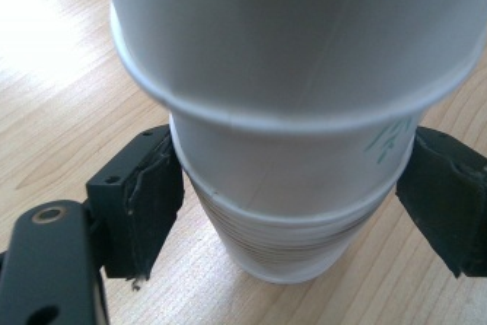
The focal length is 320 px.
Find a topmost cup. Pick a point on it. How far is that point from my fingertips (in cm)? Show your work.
Where the fingertips would meet: pixel (299, 155), depth ≈ 11.2 cm
Topmost cup: pixel (289, 50), depth ≈ 3.7 cm
Ahead = object depth − fingertip depth = 3.7 − 11.2 = -7.5 cm
Right of the fingertips ≈ -0.8 cm
Down from the fingertips ≈ -1.4 cm
Distance = √(ahead² + right² + down²) = √((-7.5)² + (-0.8)² + (-1.4)²) = 7.7 cm
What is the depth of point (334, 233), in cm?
7.9
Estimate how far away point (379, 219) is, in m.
0.18
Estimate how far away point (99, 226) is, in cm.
7.0
